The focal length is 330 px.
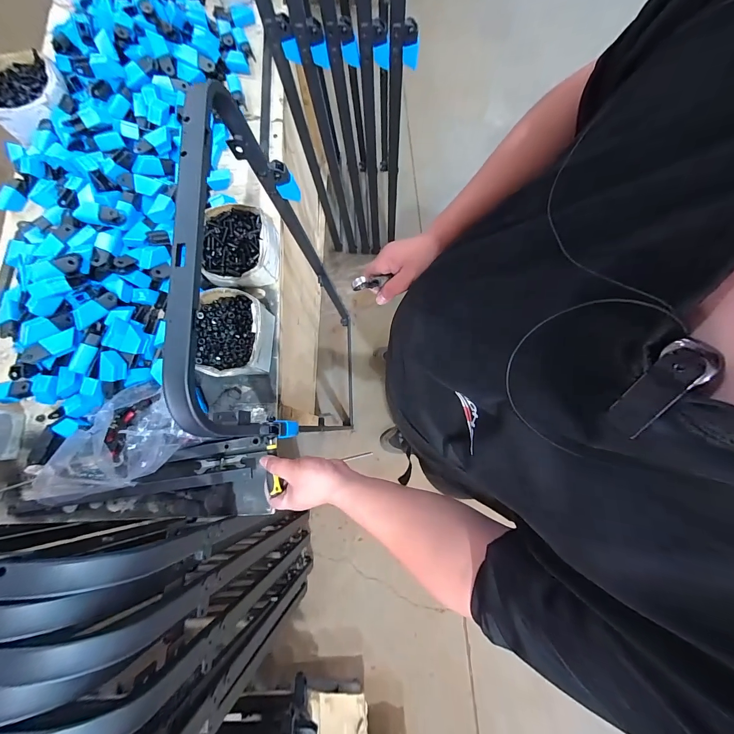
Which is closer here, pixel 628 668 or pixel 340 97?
pixel 628 668

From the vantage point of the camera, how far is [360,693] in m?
1.144

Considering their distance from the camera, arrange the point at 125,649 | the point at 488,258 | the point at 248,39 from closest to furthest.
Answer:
the point at 488,258 → the point at 125,649 → the point at 248,39

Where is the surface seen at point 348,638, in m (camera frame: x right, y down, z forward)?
(-0.073, 1.046, 1.254)

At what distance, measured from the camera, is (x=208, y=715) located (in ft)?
1.440

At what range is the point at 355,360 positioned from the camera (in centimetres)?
139.4

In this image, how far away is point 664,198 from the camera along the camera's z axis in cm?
17.5

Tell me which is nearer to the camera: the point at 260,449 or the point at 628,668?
the point at 628,668

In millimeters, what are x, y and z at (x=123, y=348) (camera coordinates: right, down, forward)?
(-464, -36, 619)

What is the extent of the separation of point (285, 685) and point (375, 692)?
326 mm

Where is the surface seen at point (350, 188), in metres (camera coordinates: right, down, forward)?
(-0.065, -0.688, 1.254)

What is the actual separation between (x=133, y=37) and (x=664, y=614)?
1.263m

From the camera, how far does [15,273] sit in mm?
689

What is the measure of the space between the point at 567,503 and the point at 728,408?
0.098 m

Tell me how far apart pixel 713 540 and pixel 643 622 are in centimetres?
6.2

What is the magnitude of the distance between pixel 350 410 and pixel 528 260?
1204mm

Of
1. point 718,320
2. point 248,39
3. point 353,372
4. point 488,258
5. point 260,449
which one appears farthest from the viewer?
point 353,372

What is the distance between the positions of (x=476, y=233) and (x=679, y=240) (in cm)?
17.7

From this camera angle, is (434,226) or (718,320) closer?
(718,320)

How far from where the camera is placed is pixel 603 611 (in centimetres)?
19.6

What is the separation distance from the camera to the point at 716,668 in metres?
0.149

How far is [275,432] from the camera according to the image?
0.520 m

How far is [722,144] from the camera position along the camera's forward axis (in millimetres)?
157
